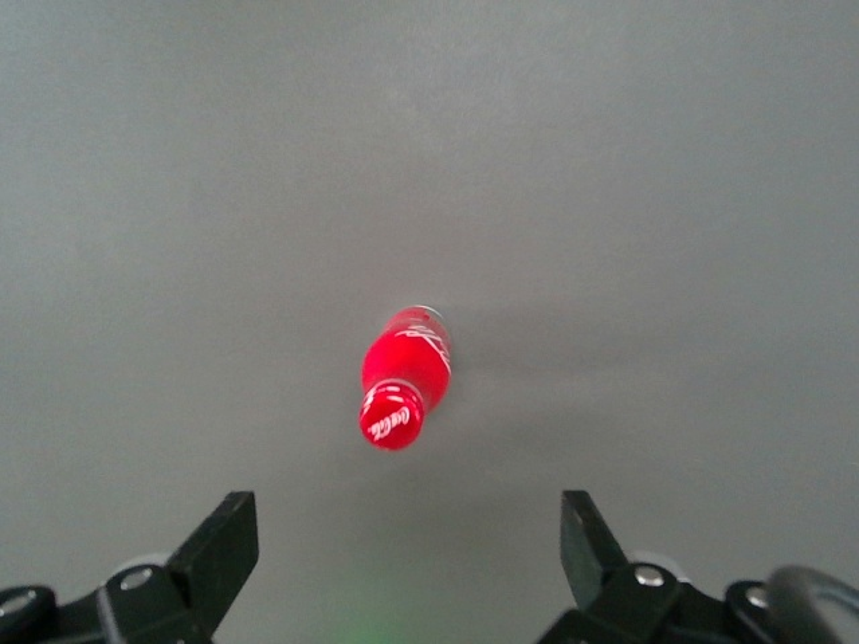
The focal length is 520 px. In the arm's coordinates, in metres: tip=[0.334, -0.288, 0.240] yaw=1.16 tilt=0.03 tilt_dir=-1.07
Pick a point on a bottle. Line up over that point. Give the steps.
Bottle: at (407, 362)
Where the gripper would land: (417, 420)
Error right in the image ≈ -0.007 m
Error up in the image ≈ 0.016 m
Image right, in the arm's axes = (cos(yaw), sin(yaw)) = (cos(1.16), sin(1.16)) = (0.399, 0.917)
Image up, in the arm's axes = (-sin(yaw), cos(yaw)) = (-0.917, 0.399)
Move = error right × image right + error up × image up = -0.007 × (0.399, 0.917) + 0.016 × (-0.917, 0.399) = (-0.017, 0.000) m
Goal = tip + move = (0.334, -0.288) + (-0.017, 0.000) = (0.317, -0.288) m
Length of the move = √((-0.017)² + 0.000²) = 0.017 m
Lined up to begin with (within 0.02 m)? 0.017 < 0.02, so yes
